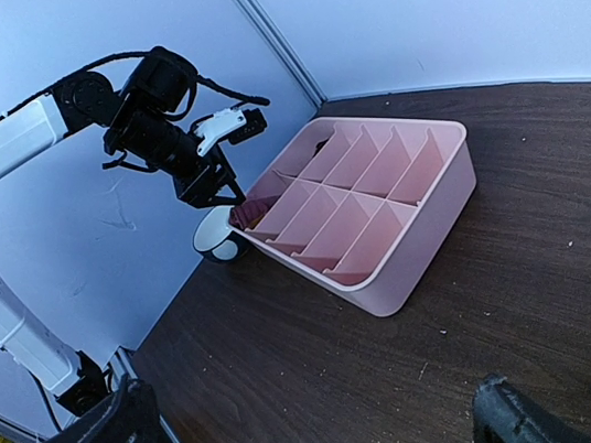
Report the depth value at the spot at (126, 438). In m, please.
0.078 meters.
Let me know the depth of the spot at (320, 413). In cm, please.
36.3 centimeters.
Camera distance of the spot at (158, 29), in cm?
63.9 centimeters.
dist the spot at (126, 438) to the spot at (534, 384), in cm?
31.5 centimeters.
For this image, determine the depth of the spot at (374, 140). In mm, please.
537 millimeters.
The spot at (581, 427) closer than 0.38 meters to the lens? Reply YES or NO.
YES.
